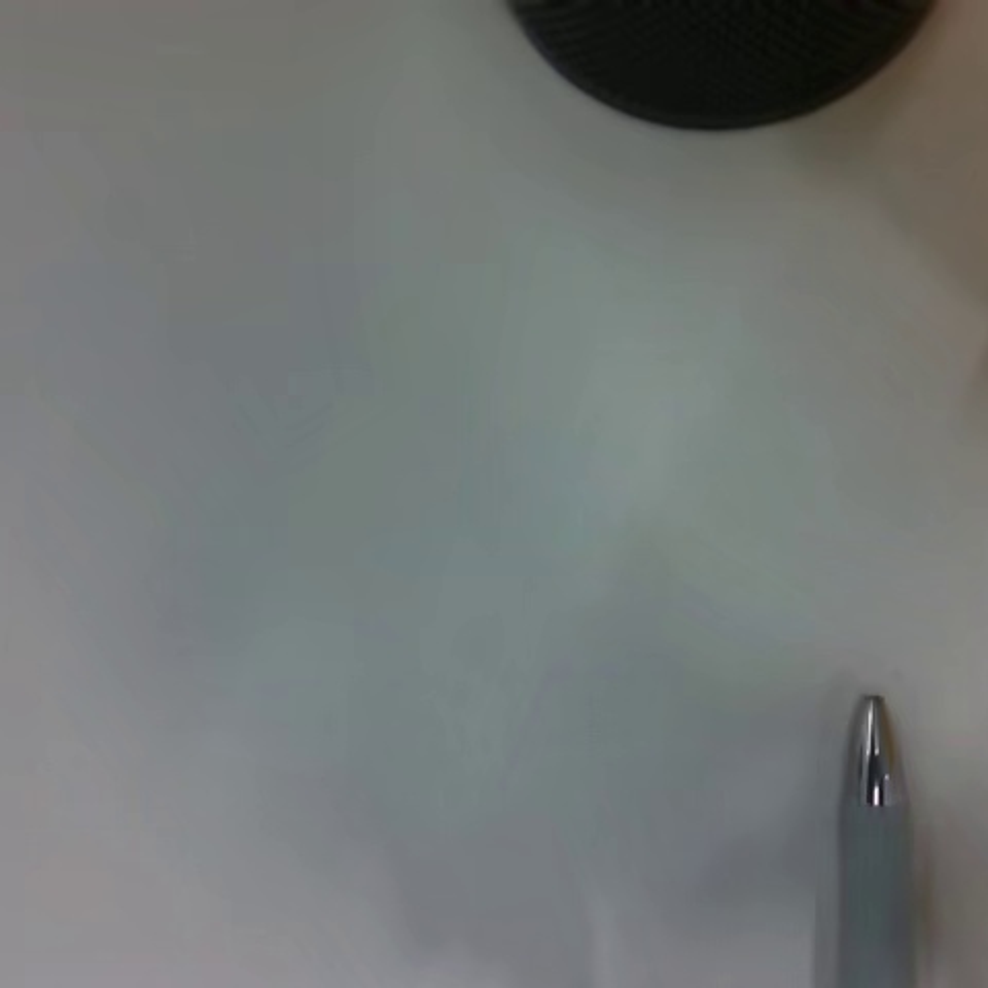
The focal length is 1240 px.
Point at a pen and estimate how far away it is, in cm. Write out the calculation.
Location: (877, 945)
Edges: (840, 841), (910, 841)
Size in the image = 910 - 840 = 70 px
Actual size ≈ 1.1 cm
Depth = focal length × actual size / size in the image = 1240 × 1.1 / 70 = 19.5 cm
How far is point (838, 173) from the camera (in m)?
0.21
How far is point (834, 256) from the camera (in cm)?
20.8
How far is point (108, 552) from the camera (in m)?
0.22
